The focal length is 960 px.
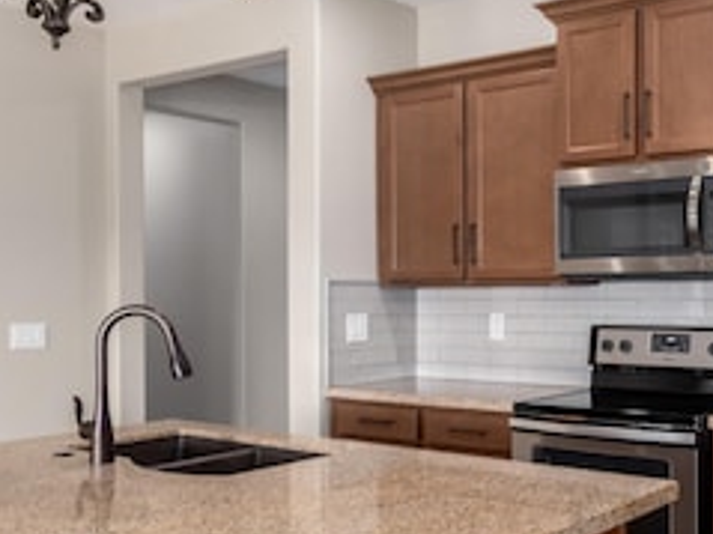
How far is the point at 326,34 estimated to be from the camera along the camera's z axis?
4203mm

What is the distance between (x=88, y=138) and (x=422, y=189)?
1826 millimetres

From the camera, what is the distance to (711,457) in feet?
9.51

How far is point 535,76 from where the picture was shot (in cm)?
384

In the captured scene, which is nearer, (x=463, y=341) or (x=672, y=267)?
(x=672, y=267)

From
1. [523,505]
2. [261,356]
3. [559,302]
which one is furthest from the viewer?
[261,356]

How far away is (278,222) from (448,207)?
89.3 inches

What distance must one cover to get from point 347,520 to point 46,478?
81cm

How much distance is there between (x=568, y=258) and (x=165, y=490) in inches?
80.6

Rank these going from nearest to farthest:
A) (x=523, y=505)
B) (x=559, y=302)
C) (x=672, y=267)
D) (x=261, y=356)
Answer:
(x=523, y=505)
(x=672, y=267)
(x=559, y=302)
(x=261, y=356)

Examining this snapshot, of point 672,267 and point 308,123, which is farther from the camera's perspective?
point 308,123

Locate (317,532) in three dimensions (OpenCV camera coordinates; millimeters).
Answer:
(-57, 441, 1604)

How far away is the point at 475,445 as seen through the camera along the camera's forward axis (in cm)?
357

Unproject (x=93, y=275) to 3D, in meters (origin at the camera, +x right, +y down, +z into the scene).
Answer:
(-1.27, 0.05, 5.09)

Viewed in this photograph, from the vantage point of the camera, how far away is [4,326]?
473 cm

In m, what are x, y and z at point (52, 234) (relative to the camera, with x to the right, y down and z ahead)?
(-1.41, -0.15, 4.91)

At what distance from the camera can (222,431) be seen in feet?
9.26

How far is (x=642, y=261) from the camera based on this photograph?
3353 millimetres

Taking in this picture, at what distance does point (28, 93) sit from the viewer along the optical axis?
4858 millimetres

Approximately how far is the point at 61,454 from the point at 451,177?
2.17 metres

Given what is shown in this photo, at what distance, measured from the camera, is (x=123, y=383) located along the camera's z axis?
16.6 feet

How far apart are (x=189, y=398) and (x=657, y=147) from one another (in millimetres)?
3680

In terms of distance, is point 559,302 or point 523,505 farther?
point 559,302
